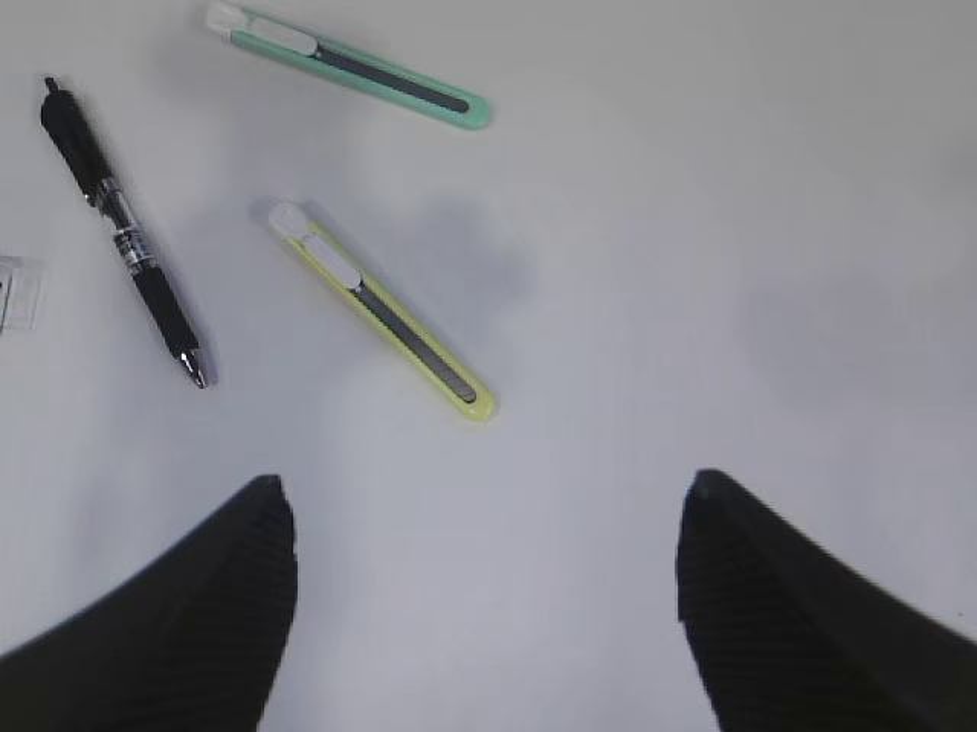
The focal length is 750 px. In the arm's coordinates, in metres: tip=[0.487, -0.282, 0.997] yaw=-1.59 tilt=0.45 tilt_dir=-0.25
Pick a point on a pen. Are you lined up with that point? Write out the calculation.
Pen: at (63, 118)
Where the gripper would land: (422, 400)
Error right in the image ≈ -0.148 m
Error up in the image ≈ 0.120 m
Image right, in the arm's axes = (cos(yaw), sin(yaw)) = (cos(-1.59), sin(-1.59)) = (-0.019, -1.000)
Image up, in the arm's axes = (-sin(yaw), cos(yaw)) = (1.000, -0.019)
Move = error right × image right + error up × image up = -0.148 × (-0.019, -1.000) + 0.120 × (1.000, -0.019) = (0.123, 0.146) m
New position = tip + move = (0.487, -0.282) + (0.123, 0.146) = (0.610, -0.136) m
Distance to move = √(0.123² + 0.146²) = 0.191 m
Lined up (within 0.02 m)? 0.191 ≥ 0.02, so no
